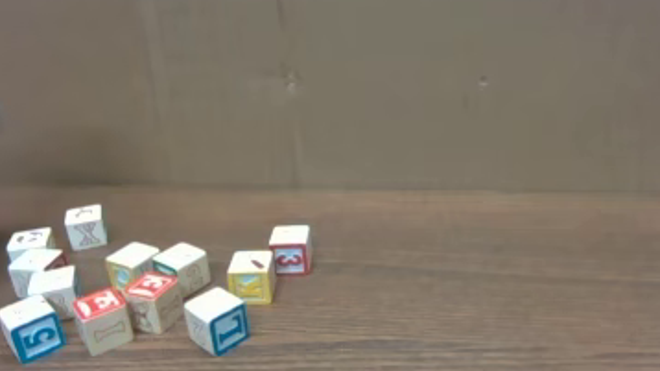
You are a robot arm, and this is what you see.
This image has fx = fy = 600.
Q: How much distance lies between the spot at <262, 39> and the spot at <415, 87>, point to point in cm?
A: about 15.7 centimeters
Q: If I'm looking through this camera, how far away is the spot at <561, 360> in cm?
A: about 36.9 centimeters
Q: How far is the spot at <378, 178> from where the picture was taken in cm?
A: about 63.4 centimeters
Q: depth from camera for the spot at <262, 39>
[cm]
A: about 59.7 centimeters
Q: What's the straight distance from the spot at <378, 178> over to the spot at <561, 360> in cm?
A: about 30.6 centimeters
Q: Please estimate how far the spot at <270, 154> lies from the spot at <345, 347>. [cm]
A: about 29.7 centimeters
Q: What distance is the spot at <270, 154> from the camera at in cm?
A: about 64.8 centimeters
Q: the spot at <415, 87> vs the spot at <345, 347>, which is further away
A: the spot at <415, 87>
